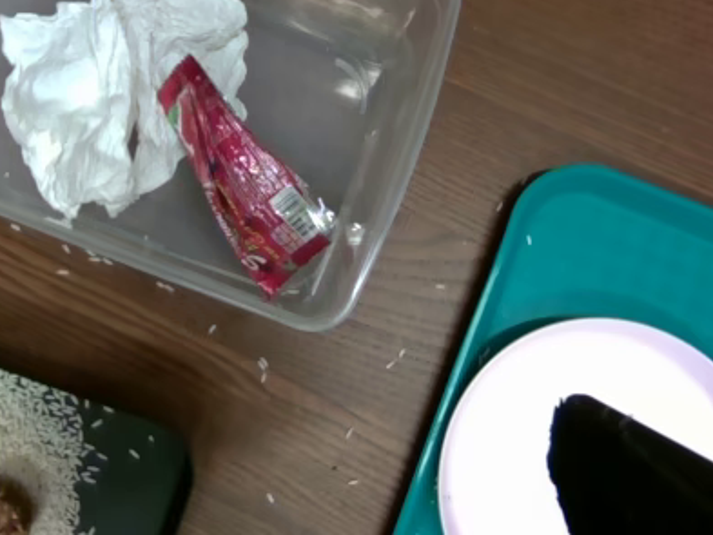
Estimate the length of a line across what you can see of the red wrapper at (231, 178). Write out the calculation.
Actual size ~ 12.9 cm
Opposite edges: (160, 96), (307, 264)
Size in pixels = sqrt((307 - 160)**2 + (264 - 96)**2) = 223 px
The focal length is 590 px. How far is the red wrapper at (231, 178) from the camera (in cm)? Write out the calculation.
Distance from the camera = focal length * actual size / size in pixels = 590 * 12.9 / 223 = 34.1 cm
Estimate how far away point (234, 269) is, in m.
0.355
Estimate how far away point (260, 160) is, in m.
0.339
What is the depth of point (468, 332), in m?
0.344
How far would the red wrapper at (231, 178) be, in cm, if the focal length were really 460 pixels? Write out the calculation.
Distance from the camera = focal length * actual size / size in pixels = 460 * 12.9 / 223 = 26.6 cm
